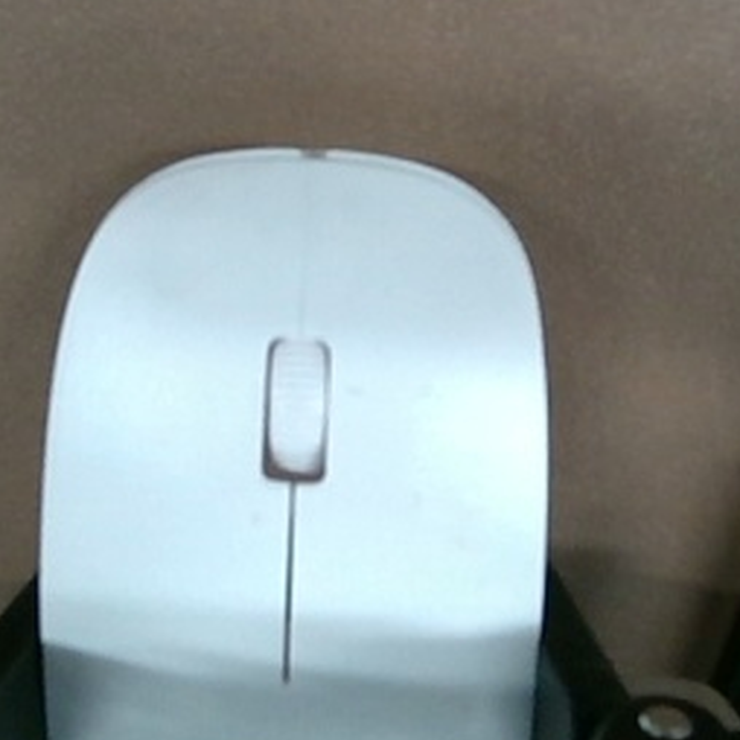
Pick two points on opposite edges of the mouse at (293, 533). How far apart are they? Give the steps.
Real size ≈ 5.3 cm
Endpoints: (42, 533), (546, 533)
Size in the image = 546 - 42 = 504 px
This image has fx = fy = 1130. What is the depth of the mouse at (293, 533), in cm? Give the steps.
Distance = focal length · real size / size in the image = 1130 · 5.3 / 504 = 11.9 cm
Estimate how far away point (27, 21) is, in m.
0.136
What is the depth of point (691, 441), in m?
0.144
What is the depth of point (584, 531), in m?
0.146
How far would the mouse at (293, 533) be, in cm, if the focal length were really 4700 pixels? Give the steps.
Distance = focal length · real size / size in the image = 4700 · 5.3 / 504 = 49.4 cm
